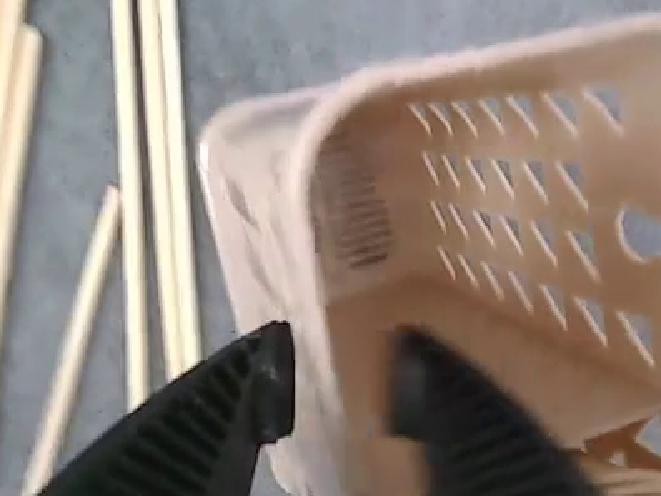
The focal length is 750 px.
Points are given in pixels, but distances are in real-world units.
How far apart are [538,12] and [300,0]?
0.303 feet

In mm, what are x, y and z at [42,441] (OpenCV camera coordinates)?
(-95, 64, 255)

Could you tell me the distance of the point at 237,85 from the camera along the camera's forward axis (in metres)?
0.254

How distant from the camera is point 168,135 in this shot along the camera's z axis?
9.83 inches

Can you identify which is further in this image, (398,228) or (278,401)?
(398,228)

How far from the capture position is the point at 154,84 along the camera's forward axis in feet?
0.806

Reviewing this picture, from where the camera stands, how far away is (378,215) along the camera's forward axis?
24.8 cm

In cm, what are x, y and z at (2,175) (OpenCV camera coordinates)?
(-10.2, -2.3, 23.9)

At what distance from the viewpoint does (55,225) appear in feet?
0.807

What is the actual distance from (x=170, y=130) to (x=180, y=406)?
156 mm

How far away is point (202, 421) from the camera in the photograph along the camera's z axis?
10.8cm

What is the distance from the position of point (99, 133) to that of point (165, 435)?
164mm

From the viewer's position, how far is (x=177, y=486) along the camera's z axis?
0.312 ft

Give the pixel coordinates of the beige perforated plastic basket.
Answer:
[525, 210]

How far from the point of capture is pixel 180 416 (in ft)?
0.351

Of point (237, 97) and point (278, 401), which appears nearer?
point (278, 401)

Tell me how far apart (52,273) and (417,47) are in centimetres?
14.7
